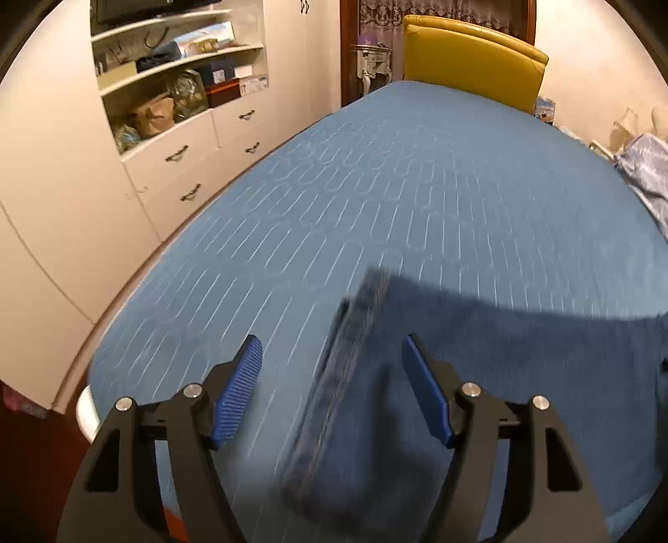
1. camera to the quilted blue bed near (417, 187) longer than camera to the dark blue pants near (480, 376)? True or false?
True
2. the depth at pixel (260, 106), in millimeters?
1226 mm
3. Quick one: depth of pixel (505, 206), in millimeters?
271 mm
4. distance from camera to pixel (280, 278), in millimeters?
202 mm
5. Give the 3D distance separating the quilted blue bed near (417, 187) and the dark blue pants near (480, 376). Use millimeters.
225 mm
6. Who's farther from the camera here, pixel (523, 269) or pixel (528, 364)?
Pixel (523, 269)
